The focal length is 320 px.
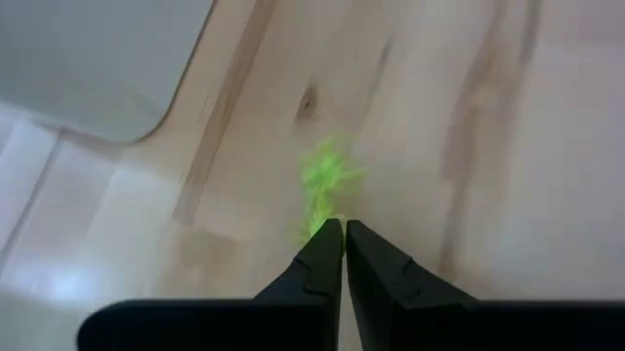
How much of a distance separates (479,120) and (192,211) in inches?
5.00

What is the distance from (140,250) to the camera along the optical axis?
5.71 inches

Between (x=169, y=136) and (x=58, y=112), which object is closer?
(x=58, y=112)

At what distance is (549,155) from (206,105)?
148 mm

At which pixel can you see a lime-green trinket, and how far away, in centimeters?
(327, 185), 13.0 centimeters

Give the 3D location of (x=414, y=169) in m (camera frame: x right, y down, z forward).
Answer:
(0.039, -0.004, 0.123)

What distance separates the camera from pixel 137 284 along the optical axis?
5.54 inches

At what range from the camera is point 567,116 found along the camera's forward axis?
11.4 cm

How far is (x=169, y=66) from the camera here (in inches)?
6.10

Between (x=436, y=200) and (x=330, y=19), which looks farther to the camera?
(x=330, y=19)

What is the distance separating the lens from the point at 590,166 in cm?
10.8

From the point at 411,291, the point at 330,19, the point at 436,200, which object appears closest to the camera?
the point at 411,291

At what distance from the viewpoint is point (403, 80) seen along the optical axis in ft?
0.439

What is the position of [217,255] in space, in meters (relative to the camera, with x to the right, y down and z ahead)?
(-0.042, 0.033, 0.135)

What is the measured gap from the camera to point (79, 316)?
0.472ft

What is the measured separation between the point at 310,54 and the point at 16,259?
18.3 centimetres

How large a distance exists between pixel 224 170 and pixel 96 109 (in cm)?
5.7

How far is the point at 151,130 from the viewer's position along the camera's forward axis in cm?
16.1
